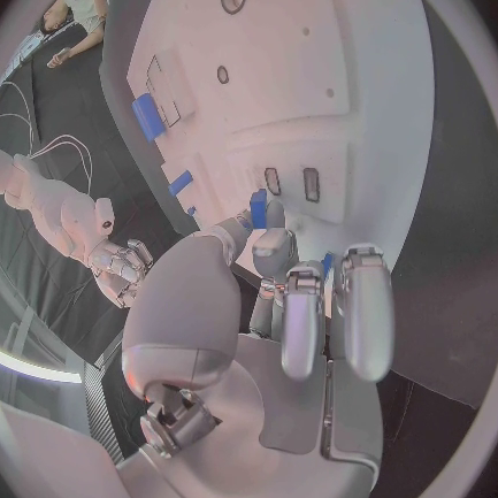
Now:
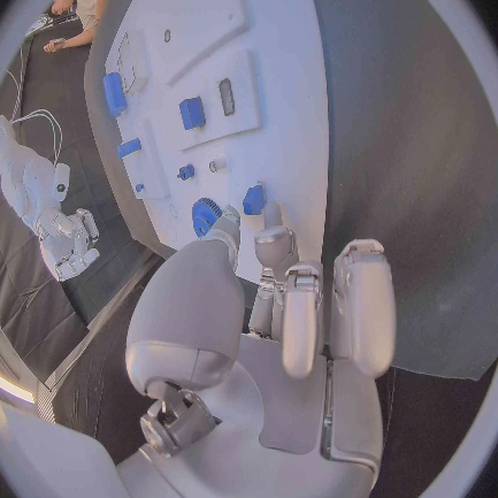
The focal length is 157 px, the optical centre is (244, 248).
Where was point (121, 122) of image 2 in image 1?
[161, 143]
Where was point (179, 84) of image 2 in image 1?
[244, 137]
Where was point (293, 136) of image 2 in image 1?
[371, 236]
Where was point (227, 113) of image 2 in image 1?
[309, 198]
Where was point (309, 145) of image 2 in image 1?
[383, 247]
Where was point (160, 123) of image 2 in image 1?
[216, 163]
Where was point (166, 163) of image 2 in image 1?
[223, 198]
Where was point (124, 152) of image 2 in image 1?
[176, 190]
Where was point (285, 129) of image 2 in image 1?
[365, 229]
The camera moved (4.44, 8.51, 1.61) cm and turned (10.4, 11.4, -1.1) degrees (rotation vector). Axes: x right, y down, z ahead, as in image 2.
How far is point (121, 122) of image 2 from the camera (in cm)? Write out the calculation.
In image 1: (161, 143)
Lens distortion: too large to triangulate
Estimated depth: about 23.3 cm
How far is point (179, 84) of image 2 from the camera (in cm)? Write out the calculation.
In image 1: (244, 137)
Lens distortion: too large to triangulate
Estimated depth: about 12.8 cm
